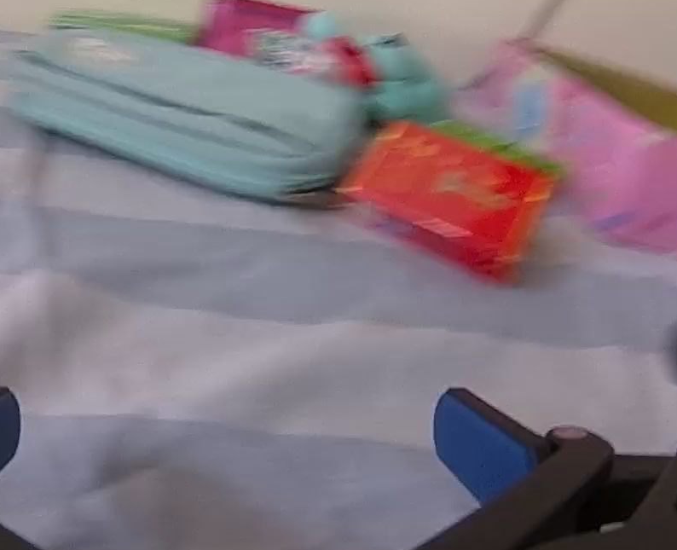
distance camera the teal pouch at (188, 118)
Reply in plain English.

31.7 cm, roughly.

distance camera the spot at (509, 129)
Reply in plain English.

51.3 cm, roughly.

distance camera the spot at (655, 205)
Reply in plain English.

35.2 cm, roughly.

